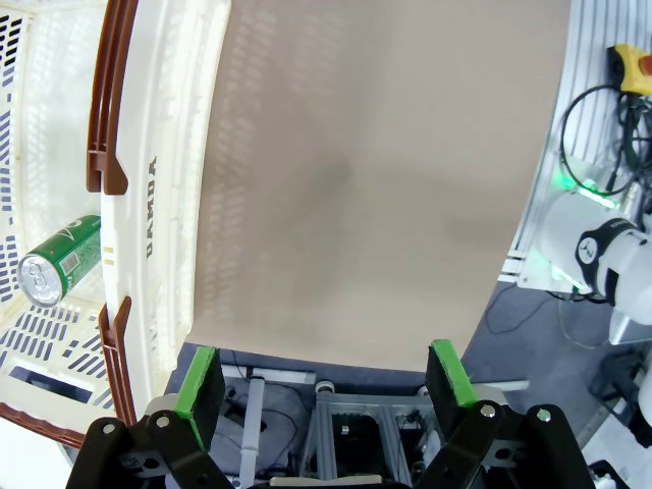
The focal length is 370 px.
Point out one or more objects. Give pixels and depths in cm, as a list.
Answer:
- basket (164,183): 25.1 cm

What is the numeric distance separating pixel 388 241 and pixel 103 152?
30.4cm

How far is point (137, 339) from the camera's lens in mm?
220

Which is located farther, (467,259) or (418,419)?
(418,419)

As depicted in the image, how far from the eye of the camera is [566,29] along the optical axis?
0.981 feet

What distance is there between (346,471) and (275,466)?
2.268 feet

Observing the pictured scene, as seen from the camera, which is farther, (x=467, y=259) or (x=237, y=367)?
(x=237, y=367)

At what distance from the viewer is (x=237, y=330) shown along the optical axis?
428 mm

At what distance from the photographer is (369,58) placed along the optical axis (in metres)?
0.316

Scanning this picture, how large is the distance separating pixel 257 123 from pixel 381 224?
0.163 metres

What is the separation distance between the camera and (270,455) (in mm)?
1747

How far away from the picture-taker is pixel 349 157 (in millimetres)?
355

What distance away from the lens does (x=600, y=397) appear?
1.943 m

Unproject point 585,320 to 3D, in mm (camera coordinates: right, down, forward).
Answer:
(1414, 376, 1624)

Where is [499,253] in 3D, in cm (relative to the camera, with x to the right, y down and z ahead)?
(21.0, 0.3, 40.7)

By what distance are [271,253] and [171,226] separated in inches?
5.04

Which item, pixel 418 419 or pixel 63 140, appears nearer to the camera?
pixel 63 140

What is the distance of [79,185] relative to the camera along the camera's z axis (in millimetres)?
344
